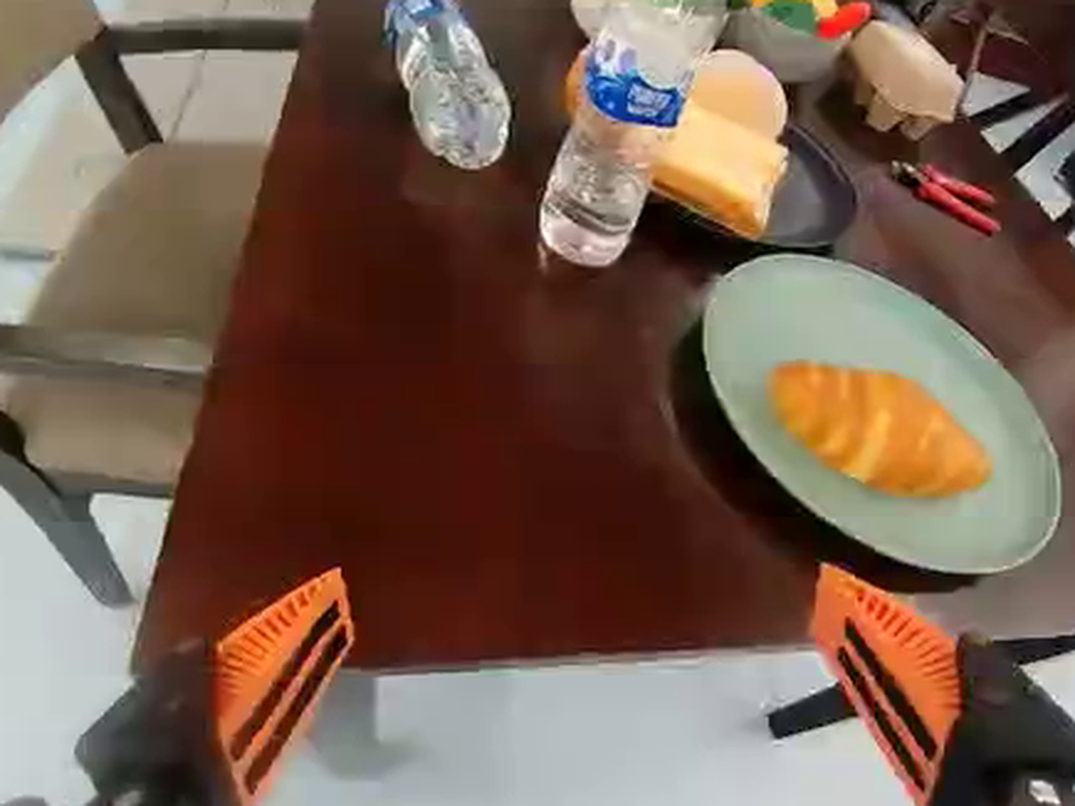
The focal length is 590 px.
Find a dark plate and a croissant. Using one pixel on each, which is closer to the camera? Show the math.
Dark plate: at (819, 206), depth ≈ 52.2 cm
Croissant: at (881, 428), depth ≈ 33.5 cm
Compare the depths: 33.5 < 52.2
Answer: croissant
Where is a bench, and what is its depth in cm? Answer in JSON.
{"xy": [460, 414], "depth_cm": 30.3}
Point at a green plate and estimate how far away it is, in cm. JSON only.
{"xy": [809, 305], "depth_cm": 42.7}
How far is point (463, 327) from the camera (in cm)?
33.6
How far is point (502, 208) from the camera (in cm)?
40.2
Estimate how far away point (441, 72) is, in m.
0.385
